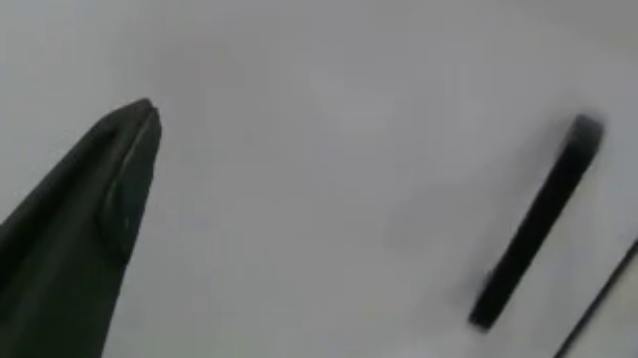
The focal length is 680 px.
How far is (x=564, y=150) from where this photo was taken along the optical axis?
0.25 meters

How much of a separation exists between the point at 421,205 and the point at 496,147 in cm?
4.6

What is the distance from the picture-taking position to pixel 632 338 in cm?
28.8

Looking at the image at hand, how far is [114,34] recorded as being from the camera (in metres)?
0.34

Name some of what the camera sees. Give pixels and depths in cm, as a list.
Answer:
- black handle [531,253]: 26.2 cm

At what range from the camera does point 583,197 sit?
26.9cm

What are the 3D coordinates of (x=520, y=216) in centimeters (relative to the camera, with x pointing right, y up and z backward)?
(8.6, -1.6, -28.3)

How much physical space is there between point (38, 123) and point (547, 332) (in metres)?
0.29

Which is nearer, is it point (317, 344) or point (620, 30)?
point (620, 30)

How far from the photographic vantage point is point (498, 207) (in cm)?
28.6

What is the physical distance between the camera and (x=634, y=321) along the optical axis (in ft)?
0.93

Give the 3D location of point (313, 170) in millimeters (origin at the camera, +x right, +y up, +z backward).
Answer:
(-2, 4, -317)

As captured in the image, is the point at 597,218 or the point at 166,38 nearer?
the point at 597,218

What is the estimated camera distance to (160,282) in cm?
39.4

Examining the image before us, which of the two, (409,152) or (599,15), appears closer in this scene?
(599,15)

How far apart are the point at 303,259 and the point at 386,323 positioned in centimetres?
5.2

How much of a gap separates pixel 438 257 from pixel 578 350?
3.03 inches

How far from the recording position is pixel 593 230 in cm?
27.3
